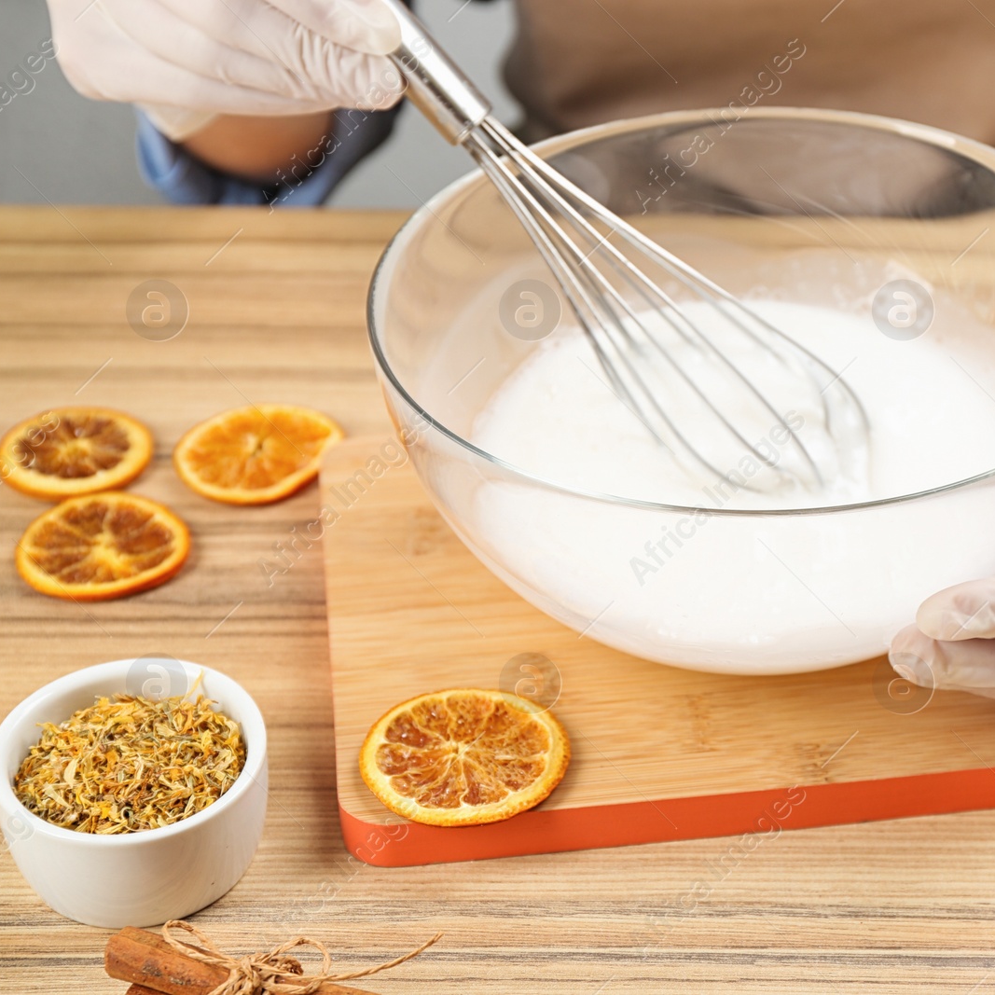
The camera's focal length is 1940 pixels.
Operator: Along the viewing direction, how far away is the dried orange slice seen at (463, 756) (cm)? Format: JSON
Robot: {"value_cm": 58.2}
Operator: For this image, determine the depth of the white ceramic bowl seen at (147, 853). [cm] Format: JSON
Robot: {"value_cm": 53.0}
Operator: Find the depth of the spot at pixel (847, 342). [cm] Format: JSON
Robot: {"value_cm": 67.8}
